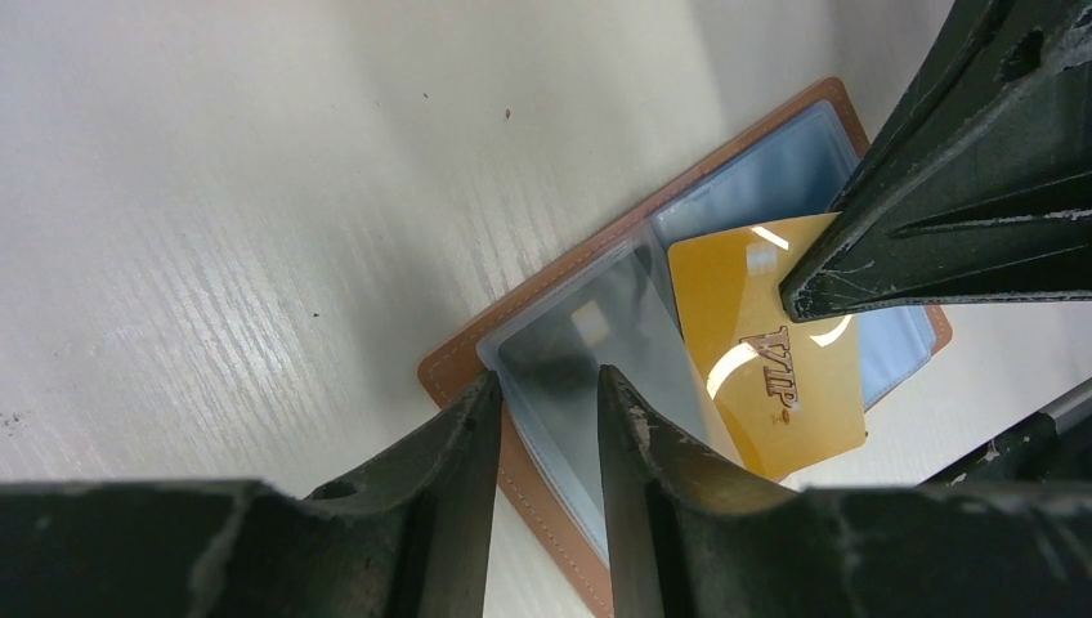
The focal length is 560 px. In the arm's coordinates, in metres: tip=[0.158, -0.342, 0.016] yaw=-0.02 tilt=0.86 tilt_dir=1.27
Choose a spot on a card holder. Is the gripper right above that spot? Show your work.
Card holder: at (540, 328)
Going straight down, the gripper lands at: (539, 375)
Offset right in the image ~ 0.000 m
Offset up in the image ~ 0.013 m
Image right, in the arm's axes = (cos(yaw), sin(yaw)) = (cos(-0.02), sin(-0.02)) = (1.000, -0.020)
Image up, in the arm's axes = (-sin(yaw), cos(yaw)) = (0.020, 1.000)
Move = offset right * image right + offset up * image up = 0.000 * (1.000, -0.020) + 0.013 * (0.020, 1.000) = (0.000, 0.013) m
New position = tip + move = (0.158, -0.342) + (0.000, 0.013) = (0.158, -0.329) m
Distance to move = sqrt(0.000**2 + 0.013**2) = 0.013 m
Lined up (within 0.02 m)? 0.013 < 0.02, so yes
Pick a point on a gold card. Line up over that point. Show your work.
Gold card: at (779, 367)
Going straight down, the gripper lands at: (539, 375)
Offset right in the image ~ 0.073 m
Offset up in the image ~ -0.001 m
Image right, in the arm's axes = (cos(yaw), sin(yaw)) = (cos(-0.02), sin(-0.02)) = (1.000, -0.020)
Image up, in the arm's axes = (-sin(yaw), cos(yaw)) = (0.020, 1.000)
Move = offset right * image right + offset up * image up = 0.073 * (1.000, -0.020) + (-0.001) * (0.020, 1.000) = (0.073, -0.002) m
New position = tip + move = (0.158, -0.342) + (0.073, -0.002) = (0.231, -0.344) m
Distance to move = sqrt(0.073**2 + (-0.002)**2) = 0.073 m
Already lined up (within 0.02 m)? 0.073 >= 0.02, so no
